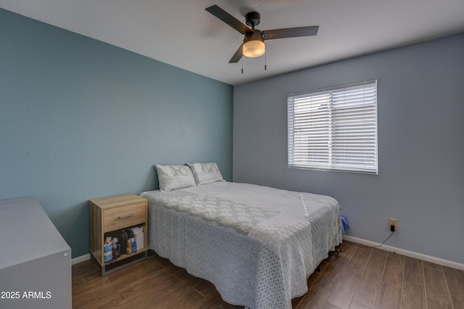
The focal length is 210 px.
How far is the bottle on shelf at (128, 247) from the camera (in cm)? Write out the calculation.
Edges: (128, 239), (129, 254)
Actual size ≈ 16.6 cm
Size in the image = √((129 - 128)² + (254 - 239)²) = 15 px
Distance from the camera = focal length · actual size / size in the image = 210 · 16.6 / 15 = 232.4 cm
